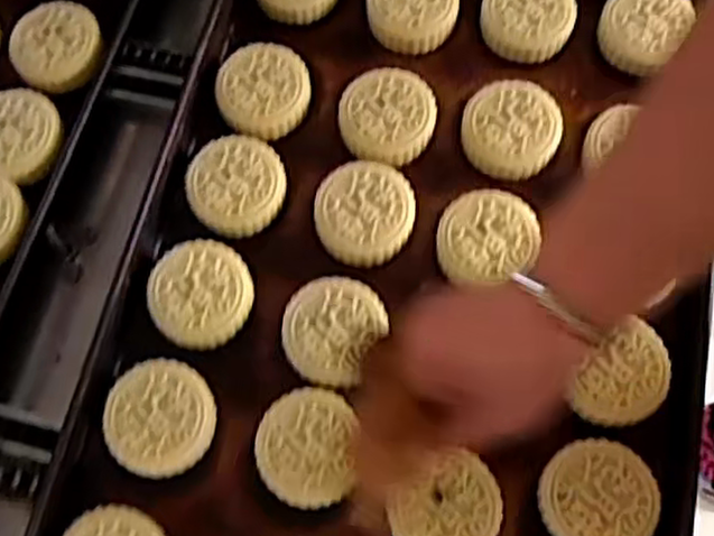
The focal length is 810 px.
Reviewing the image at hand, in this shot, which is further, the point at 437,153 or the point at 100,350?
the point at 437,153

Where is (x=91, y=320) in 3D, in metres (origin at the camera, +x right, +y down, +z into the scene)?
(-0.204, 0.040, 0.619)

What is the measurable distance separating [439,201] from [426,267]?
0.049 meters

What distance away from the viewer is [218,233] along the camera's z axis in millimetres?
589

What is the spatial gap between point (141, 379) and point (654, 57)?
1.459 feet

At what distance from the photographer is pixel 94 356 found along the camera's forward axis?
0.548m

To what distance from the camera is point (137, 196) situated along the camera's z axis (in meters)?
0.662

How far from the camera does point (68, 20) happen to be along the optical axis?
646 millimetres

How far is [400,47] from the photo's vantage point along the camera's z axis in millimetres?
648

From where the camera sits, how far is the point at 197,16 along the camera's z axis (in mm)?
810

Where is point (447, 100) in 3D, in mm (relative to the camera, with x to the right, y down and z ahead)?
(70, -129, 622)

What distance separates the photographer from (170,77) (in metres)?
0.657

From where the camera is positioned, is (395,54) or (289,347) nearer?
(289,347)

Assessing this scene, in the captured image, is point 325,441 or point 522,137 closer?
point 325,441

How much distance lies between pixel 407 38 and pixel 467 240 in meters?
0.182

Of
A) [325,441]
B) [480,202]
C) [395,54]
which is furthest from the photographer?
[395,54]

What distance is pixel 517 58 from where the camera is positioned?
2.092 ft

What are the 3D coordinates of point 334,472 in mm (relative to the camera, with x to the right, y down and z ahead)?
(-14, 130, 513)

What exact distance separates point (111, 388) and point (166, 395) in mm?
39

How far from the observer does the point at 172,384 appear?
0.536m

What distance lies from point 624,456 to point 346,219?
242mm

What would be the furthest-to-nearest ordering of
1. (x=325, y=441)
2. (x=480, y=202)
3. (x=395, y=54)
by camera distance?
(x=395, y=54) → (x=480, y=202) → (x=325, y=441)

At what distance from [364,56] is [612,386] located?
1.067ft
